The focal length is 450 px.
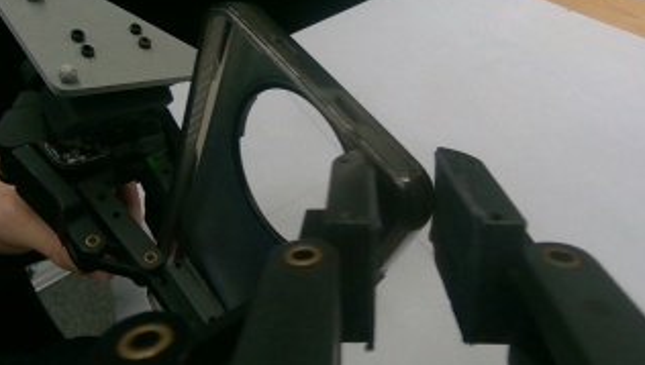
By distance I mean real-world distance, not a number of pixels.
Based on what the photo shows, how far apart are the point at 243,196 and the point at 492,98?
29.0cm

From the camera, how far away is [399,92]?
414 millimetres

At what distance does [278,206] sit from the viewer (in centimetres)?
35.3

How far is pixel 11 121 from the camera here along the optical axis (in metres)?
0.196

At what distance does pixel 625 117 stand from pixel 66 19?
365 millimetres

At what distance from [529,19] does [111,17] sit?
0.416 m

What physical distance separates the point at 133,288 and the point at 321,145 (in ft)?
0.593

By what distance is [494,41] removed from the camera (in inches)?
16.99

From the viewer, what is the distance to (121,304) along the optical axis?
0.327 m

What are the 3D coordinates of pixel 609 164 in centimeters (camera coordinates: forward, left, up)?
(30.0, -20.6, 1.3)

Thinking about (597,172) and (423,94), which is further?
(423,94)

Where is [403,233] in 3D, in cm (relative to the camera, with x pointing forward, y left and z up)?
(9.6, -1.8, -1.1)

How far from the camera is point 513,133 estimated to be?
0.342 meters

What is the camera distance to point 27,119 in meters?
0.199

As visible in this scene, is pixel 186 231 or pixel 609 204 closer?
pixel 186 231

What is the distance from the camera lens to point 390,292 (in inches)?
11.03

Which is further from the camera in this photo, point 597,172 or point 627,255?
point 597,172

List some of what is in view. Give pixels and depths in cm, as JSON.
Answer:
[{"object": "case", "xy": [211, 174], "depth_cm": 16.6}]
